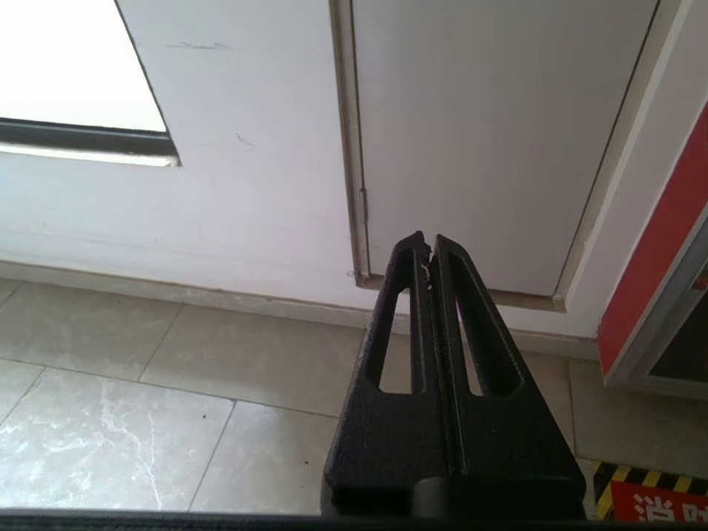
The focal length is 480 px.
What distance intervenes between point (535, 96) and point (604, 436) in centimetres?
84.0

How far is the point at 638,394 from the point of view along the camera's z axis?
1.212m

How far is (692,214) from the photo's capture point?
77.1 centimetres

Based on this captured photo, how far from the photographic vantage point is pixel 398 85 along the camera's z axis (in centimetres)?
91.5

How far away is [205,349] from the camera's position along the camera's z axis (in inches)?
55.72

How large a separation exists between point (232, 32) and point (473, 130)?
48.3 cm

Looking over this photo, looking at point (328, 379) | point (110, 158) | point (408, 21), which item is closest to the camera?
point (408, 21)

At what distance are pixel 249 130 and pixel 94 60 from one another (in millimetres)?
379

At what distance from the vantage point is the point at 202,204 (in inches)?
47.83

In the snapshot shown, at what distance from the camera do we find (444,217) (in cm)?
112.0

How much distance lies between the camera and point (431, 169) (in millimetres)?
1033

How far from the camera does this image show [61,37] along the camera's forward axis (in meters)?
1.048

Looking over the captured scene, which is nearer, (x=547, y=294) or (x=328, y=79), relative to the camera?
(x=328, y=79)

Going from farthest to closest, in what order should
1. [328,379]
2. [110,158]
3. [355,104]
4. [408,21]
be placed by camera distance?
1. [328,379]
2. [110,158]
3. [355,104]
4. [408,21]

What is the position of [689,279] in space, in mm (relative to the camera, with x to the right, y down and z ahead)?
(592, 24, 813)

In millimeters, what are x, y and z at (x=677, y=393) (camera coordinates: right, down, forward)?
(741, 294, 1056)

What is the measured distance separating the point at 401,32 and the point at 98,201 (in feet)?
2.980

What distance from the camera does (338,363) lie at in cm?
135.5

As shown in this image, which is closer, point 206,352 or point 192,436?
point 192,436

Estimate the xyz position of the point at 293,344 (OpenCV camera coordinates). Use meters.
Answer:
(-0.177, 0.226, 1.407)

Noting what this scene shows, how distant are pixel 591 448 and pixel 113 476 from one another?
1.168 meters

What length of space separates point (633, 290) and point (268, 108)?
0.849 metres
